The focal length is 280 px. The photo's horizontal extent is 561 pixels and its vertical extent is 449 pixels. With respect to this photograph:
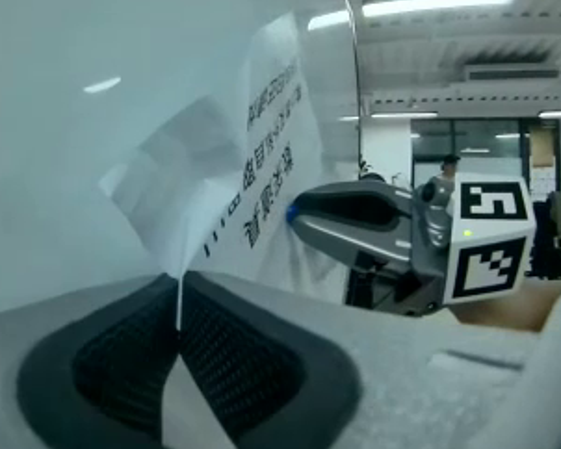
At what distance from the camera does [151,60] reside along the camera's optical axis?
0.101 meters

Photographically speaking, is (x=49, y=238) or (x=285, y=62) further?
(x=285, y=62)

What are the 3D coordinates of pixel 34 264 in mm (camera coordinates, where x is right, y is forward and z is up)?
(-72, 66, -17)

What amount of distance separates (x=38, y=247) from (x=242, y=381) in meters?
0.075

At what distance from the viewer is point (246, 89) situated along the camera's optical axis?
0.174m

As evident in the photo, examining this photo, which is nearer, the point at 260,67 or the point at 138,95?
the point at 138,95

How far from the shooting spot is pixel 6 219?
0.055 metres

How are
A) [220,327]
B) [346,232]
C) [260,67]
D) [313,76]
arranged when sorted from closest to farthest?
[220,327] → [260,67] → [346,232] → [313,76]

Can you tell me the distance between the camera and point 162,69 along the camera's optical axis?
0.351 ft

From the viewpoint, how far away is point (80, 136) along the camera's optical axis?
0.238 ft

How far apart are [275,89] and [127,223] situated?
0.571 feet

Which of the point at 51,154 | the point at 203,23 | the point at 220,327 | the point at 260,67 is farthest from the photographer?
the point at 260,67

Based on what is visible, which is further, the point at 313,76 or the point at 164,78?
the point at 313,76

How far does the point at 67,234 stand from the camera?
0.075 m

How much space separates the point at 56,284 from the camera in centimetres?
7.4

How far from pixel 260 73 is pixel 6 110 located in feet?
0.594

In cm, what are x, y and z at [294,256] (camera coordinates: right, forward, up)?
(1.4, 30.6, -3.3)

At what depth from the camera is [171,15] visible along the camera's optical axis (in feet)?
0.342

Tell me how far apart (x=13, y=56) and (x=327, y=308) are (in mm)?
122

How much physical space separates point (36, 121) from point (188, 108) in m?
0.078

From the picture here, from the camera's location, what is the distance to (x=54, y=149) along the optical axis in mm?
65

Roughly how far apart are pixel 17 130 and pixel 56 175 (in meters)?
0.019

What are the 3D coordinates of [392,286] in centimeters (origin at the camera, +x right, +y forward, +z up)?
(10.1, 27.0, -5.7)
